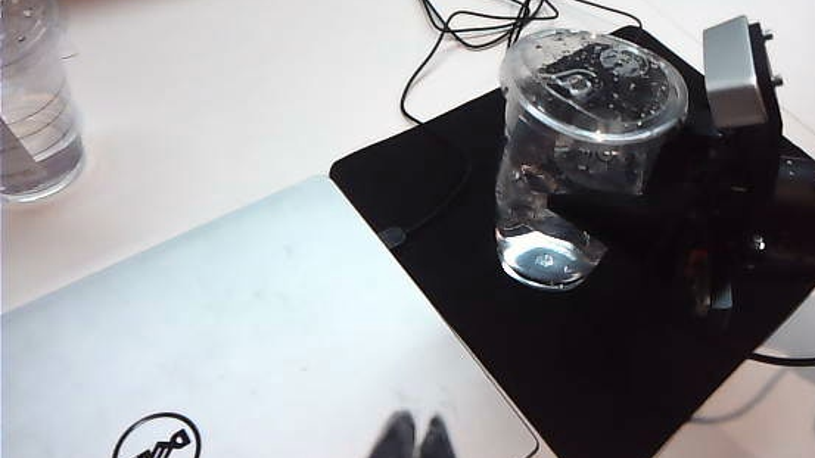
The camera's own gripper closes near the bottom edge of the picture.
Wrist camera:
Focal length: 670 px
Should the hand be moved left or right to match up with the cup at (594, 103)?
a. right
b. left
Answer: a
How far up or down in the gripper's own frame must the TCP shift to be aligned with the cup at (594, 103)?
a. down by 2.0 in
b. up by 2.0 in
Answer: a
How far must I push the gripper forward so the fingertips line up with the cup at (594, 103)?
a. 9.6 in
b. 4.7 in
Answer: a
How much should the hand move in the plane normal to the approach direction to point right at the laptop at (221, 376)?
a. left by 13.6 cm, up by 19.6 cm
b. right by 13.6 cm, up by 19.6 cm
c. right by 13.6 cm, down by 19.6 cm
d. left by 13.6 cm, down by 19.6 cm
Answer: d
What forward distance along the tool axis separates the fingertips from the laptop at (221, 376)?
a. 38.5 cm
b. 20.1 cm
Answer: b
